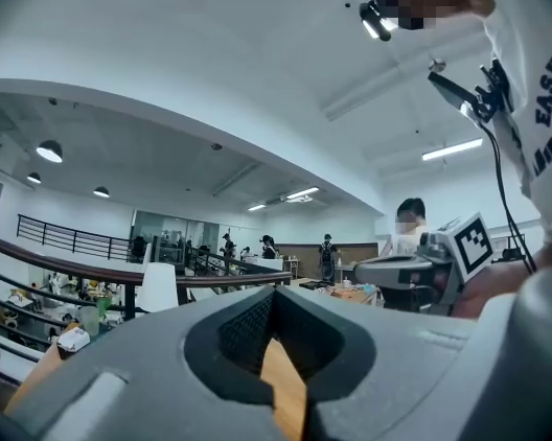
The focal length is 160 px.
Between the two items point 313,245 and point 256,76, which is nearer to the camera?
point 256,76

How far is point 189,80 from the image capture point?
0.999 metres

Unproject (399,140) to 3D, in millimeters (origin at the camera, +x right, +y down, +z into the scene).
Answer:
(2704, -1702, 2667)

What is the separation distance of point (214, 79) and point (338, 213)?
4.692 m

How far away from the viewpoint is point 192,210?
16.989 ft

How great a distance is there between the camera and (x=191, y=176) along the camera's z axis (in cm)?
459.8

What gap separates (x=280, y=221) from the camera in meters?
6.214

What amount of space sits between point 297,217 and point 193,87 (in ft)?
16.856

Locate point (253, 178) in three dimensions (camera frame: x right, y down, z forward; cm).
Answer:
(-69.4, -130.1, 471.9)

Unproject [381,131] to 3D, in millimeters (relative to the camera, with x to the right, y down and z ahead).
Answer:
(2115, -1766, 2541)

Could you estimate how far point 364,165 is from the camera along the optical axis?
123.11 inches

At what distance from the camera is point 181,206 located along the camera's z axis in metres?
4.949

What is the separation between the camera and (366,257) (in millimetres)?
4192

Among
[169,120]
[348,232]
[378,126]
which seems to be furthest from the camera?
[348,232]

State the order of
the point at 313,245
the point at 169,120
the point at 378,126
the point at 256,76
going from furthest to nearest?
the point at 313,245, the point at 378,126, the point at 256,76, the point at 169,120

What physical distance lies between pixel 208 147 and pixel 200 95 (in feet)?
8.253

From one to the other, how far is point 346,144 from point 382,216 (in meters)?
2.345

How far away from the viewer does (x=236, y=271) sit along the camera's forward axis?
9.380ft

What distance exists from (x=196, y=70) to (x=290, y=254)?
19.183ft

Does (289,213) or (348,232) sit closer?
(348,232)

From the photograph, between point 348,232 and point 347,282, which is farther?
point 348,232

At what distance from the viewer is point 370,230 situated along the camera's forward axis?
4154 millimetres

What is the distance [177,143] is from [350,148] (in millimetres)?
3833
